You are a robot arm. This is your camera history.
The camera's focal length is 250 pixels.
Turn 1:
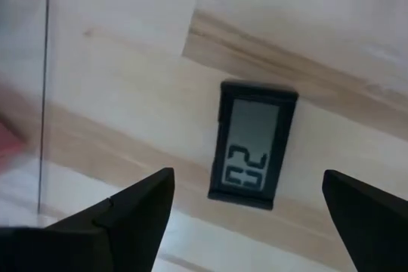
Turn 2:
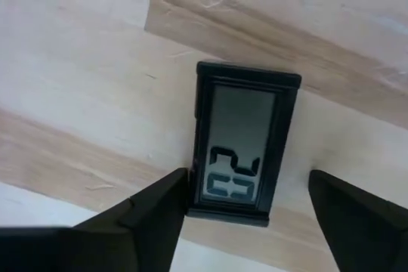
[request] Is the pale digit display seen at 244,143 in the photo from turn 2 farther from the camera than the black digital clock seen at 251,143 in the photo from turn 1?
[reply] No.
